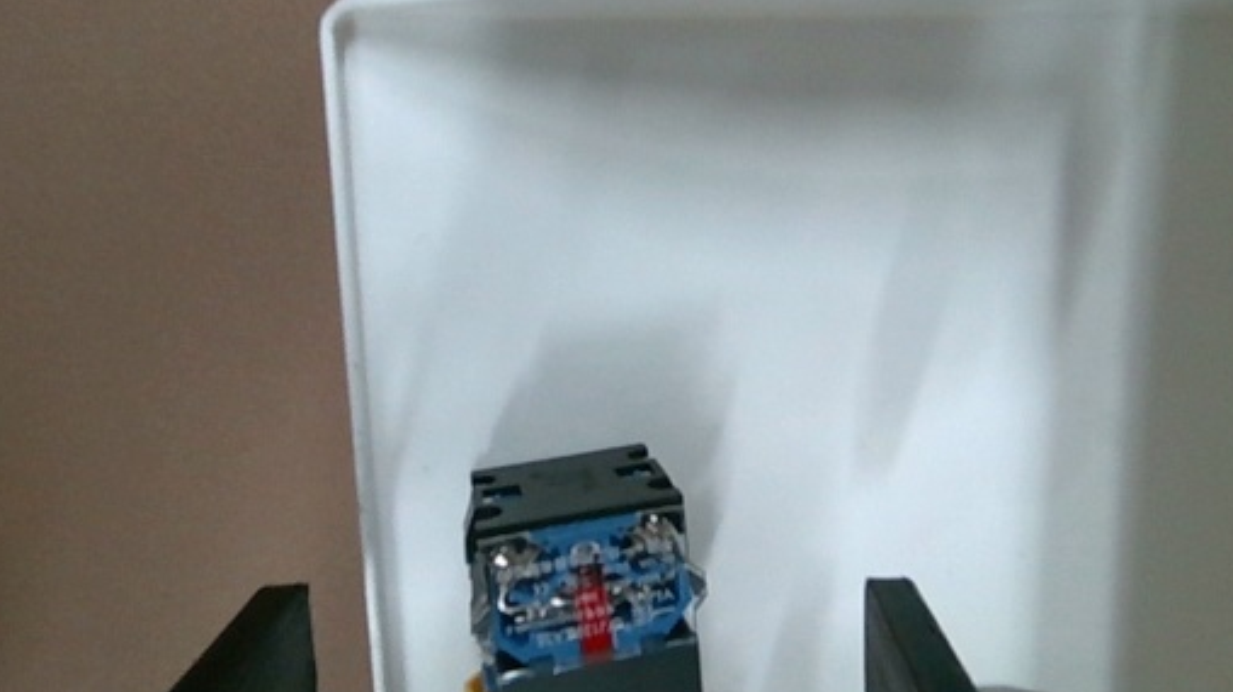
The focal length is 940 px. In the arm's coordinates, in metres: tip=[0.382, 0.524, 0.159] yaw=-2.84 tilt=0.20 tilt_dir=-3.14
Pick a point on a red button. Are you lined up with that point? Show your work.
Red button: pixel (591, 622)
Going straight down, the gripper lands at: (589, 598)
Error right in the picture: about -0.003 m
Error up in the picture: about 0.010 m (measured parallel to the ground, though from here the point appears below the landing spot)
Picture right, in the arm's axes = (cos(yaw), sin(yaw)) = (cos(-2.84), sin(-2.84)) = (-0.955, -0.297)
Picture up, in the arm's axes = (-sin(yaw), cos(yaw)) = (0.297, -0.955)
Move = error right * picture right + error up * picture up = -0.003 * (-0.955, -0.297) + 0.010 * (0.297, -0.955) = (0.006, -0.009) m
Goal = tip + move = (0.382, 0.524) + (0.006, -0.009) = (0.388, 0.515) m
Length of the move = sqrt(0.006^2 + (-0.009)^2) = 0.011 m
Lined up (within 0.02 m)? 0.011 < 0.02, so yes
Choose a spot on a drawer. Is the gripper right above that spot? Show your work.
Drawer: pixel (841, 280)
Going straight down, the gripper lands at: (589, 598)
Error right in the picture: about 0.048 m
Error up in the picture: about 0.053 m
Picture right, in the arm's axes = (cos(yaw), sin(yaw)) = (cos(-2.84), sin(-2.84)) = (-0.955, -0.297)
Picture up, in the arm's axes = (-sin(yaw), cos(yaw)) = (0.297, -0.955)
Move = error right * picture right + error up * picture up = 0.048 * (-0.955, -0.297) + 0.053 * (0.297, -0.955) = (-0.030, -0.065) m
Goal = tip + move = (0.382, 0.524) + (-0.030, -0.065) = (0.352, 0.459) m
Length of the move = sqrt((-0.030)^2 + (-0.065)^2) = 0.072 m
Lined up (within 0.02 m)? 0.072 >= 0.02, so no
